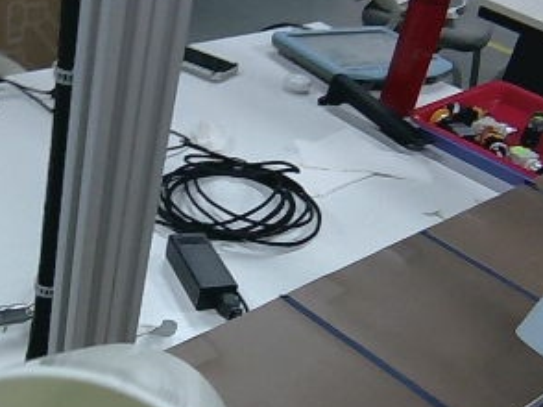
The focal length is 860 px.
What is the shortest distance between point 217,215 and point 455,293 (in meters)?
0.323

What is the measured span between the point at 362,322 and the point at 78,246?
359mm

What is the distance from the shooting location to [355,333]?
0.801 metres

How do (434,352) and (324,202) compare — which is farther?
(324,202)

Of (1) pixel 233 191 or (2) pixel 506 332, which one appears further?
(1) pixel 233 191

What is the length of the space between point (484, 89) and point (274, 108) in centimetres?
40.0

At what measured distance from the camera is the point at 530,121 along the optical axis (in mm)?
1459

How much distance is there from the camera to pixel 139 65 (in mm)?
502

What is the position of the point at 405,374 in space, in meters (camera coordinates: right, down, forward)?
(0.119, 0.152, 0.766)

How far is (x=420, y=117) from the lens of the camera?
1.422 m

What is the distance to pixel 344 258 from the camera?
106.2cm

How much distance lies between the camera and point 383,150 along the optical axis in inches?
53.13

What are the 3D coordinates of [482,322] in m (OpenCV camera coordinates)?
(0.209, 0.119, 0.865)

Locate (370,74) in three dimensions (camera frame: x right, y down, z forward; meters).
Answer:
(0.170, -0.223, 1.529)

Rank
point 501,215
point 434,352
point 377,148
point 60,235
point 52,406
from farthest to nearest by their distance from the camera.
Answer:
1. point 377,148
2. point 501,215
3. point 434,352
4. point 60,235
5. point 52,406

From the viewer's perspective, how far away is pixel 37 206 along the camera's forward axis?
1.018 m

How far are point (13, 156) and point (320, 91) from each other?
59.2cm

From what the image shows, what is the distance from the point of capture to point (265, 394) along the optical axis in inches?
27.69

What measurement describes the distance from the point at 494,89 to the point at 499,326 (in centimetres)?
79.7

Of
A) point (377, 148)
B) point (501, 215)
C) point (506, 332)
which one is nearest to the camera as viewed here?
point (506, 332)

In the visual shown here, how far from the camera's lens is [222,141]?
126.0 cm

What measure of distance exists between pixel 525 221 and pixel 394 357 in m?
0.368

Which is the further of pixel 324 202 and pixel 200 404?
pixel 324 202
